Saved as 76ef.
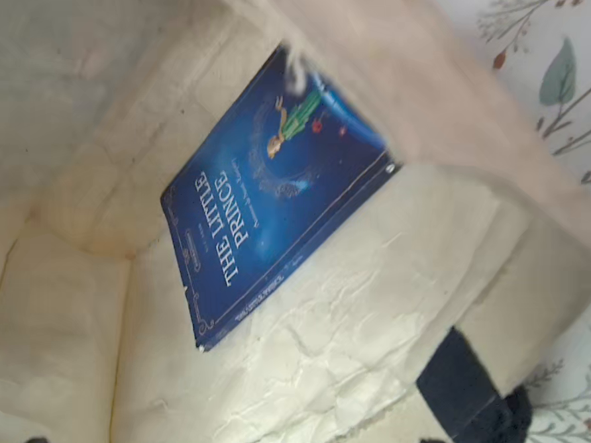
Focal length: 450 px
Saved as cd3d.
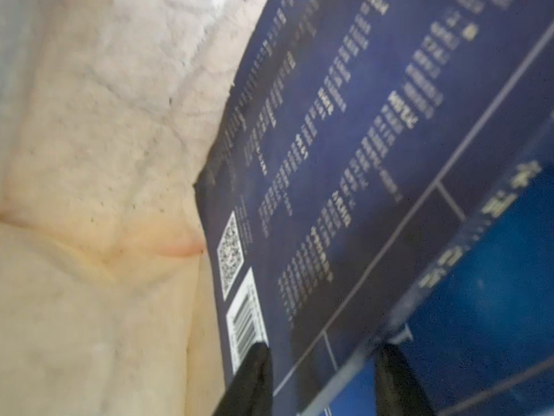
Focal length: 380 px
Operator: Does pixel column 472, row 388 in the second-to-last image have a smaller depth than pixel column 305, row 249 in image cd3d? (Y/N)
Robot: N
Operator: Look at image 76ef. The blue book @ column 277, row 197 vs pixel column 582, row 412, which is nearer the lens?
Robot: pixel column 582, row 412
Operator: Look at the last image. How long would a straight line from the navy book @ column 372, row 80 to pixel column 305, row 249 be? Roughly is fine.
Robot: about 53mm
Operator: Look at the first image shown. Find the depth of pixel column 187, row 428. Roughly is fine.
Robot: about 284mm
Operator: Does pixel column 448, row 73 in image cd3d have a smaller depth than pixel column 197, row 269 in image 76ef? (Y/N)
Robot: Y
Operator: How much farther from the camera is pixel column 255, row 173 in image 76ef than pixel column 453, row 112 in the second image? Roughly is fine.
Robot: 225mm
